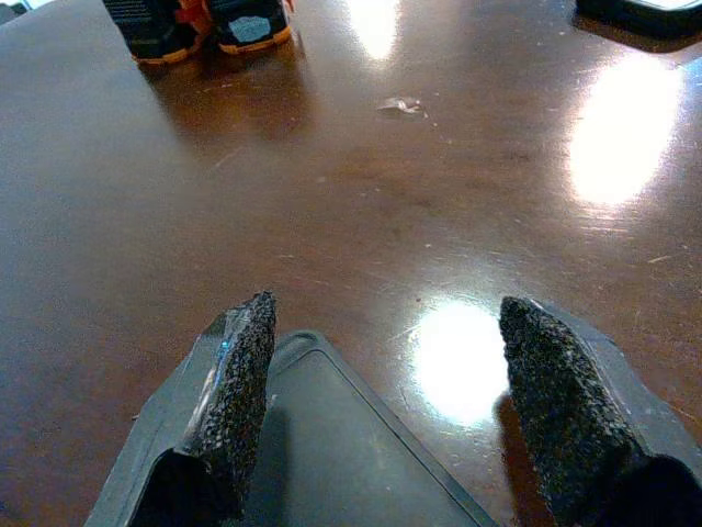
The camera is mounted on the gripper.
(1) Length of the straight line joining the spot at (262, 85) and the flat dark grey rectangular slab at (330, 450)?
Solution: 238 mm
(2) From the camera, how far is the spot at (336, 473)?
Solution: 108 mm
(3) i need the depth for the flat dark grey rectangular slab at (330, 450)
Solution: 113 mm
